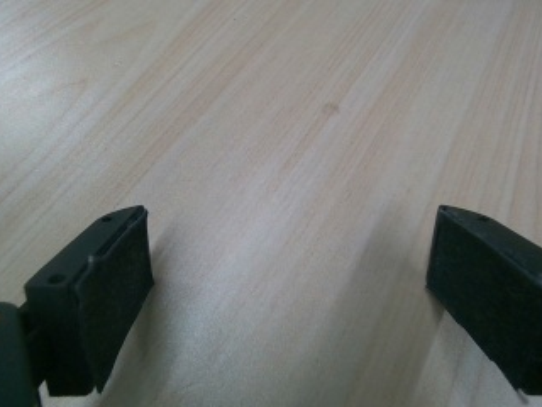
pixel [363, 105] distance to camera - 141 millimeters
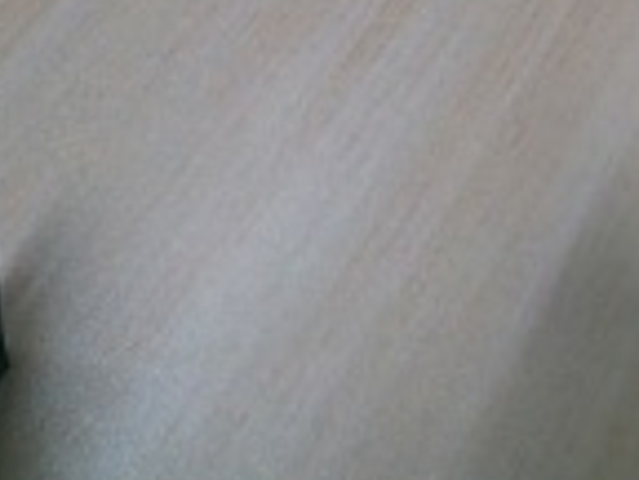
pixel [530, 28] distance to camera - 127 millimeters
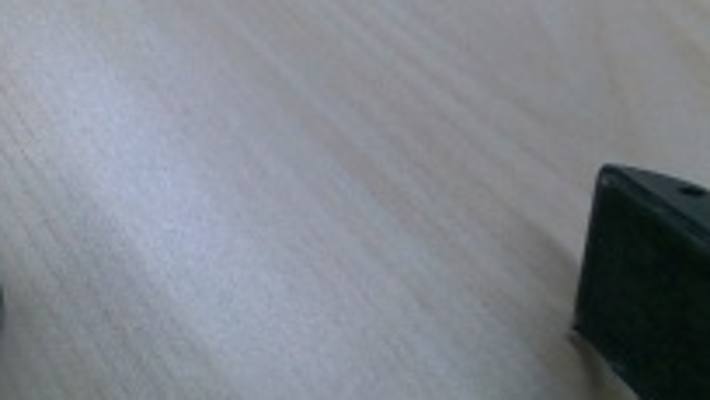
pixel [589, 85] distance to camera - 130 millimeters
